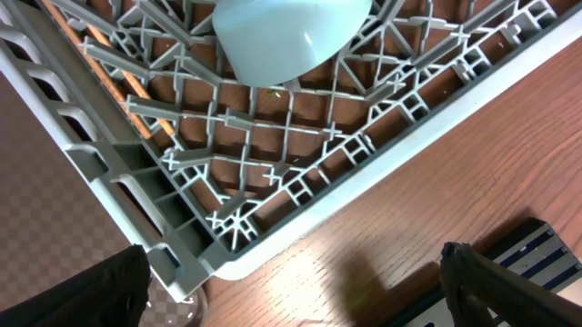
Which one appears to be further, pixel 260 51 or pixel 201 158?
pixel 201 158

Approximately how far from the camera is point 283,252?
0.307 metres

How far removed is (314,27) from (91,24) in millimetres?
216

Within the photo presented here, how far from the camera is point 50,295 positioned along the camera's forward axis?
63mm

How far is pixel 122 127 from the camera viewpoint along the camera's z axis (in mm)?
279

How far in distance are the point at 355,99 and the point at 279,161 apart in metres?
0.095

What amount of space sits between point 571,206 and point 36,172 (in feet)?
1.809

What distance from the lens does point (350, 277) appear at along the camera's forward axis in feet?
0.996

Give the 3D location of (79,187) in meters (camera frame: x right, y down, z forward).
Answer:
(-0.227, 0.027, 0.318)

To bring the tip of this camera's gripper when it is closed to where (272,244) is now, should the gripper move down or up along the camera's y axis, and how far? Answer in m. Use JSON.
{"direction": "down", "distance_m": 0.043}

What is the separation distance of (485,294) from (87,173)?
24.4 centimetres

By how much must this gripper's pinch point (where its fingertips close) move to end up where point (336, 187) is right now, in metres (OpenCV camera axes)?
(0.044, -0.012, 0.177)

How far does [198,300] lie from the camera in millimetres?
314

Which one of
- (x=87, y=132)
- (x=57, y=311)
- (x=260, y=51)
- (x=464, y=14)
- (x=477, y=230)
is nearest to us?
(x=57, y=311)

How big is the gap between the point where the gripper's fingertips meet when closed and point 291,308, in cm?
24.7

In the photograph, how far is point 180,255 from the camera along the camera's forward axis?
0.237 m

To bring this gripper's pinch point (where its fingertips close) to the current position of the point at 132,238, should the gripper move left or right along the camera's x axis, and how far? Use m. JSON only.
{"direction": "left", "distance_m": 0.113}

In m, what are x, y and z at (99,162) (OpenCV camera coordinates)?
(-0.151, 0.000, 0.234)

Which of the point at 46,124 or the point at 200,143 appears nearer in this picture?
the point at 46,124

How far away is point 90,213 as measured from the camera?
0.319m

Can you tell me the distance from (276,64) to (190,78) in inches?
5.38

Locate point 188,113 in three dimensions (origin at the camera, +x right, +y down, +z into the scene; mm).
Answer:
(-98, -48, 289)

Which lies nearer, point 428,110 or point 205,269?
point 205,269

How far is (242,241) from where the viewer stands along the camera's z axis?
29.5 centimetres

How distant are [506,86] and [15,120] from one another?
0.490 m

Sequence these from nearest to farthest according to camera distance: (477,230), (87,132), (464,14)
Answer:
(87,132), (464,14), (477,230)

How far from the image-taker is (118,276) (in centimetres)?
8.1
